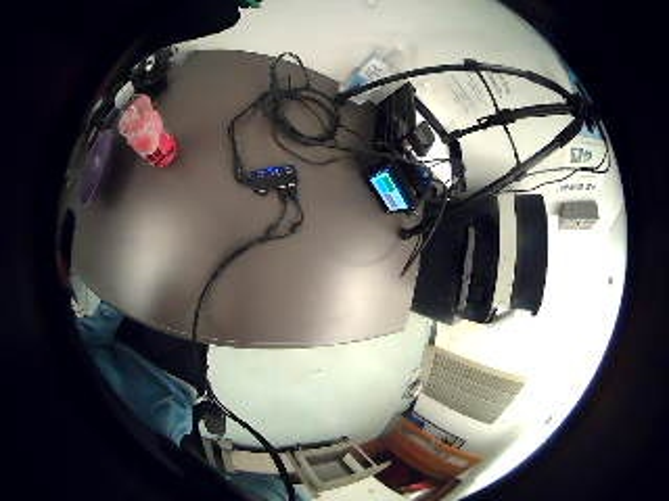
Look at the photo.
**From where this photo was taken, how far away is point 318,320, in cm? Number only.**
33.2

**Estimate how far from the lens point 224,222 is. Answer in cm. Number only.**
24.6

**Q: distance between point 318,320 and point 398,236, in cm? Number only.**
31.0

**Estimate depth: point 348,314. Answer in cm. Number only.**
36.8

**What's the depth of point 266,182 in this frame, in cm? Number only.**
26.8

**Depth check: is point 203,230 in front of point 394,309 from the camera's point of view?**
yep

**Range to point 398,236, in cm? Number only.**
44.1

